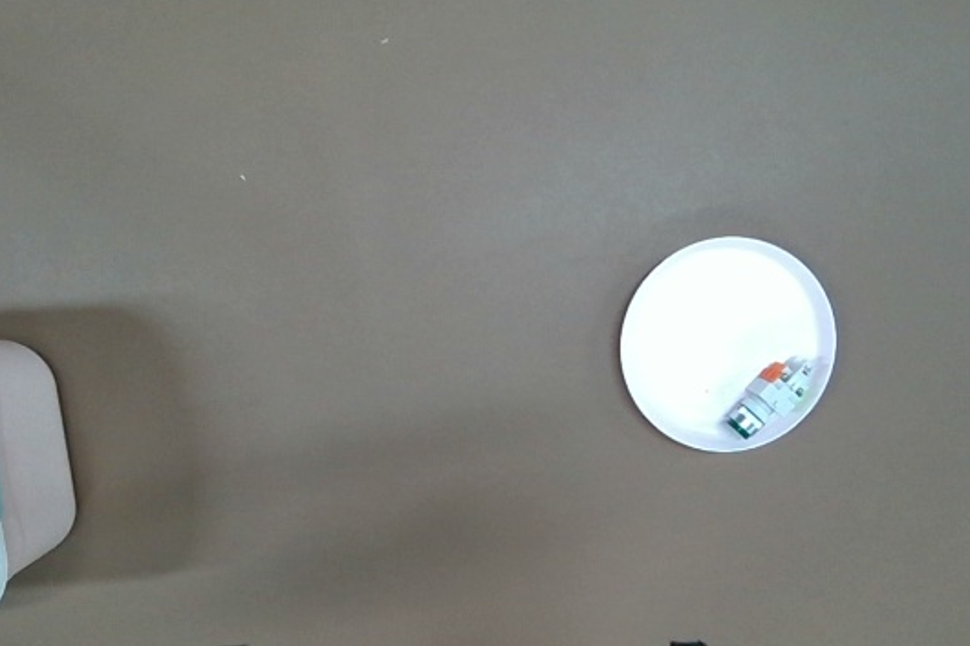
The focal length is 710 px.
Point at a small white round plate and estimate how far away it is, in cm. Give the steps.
Location: (687, 324)
Edges: (649, 422), (806, 266)
Size in pixels = √((806 − 649)² + (422 − 266)²) = 221 px
Real size ≈ 18.8 cm
Distance = focal length × real size ÷ size in pixels = 710 × 18.8 ÷ 221 = 60.4 cm
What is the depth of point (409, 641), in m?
0.668
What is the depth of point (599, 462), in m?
0.640
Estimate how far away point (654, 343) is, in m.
0.619
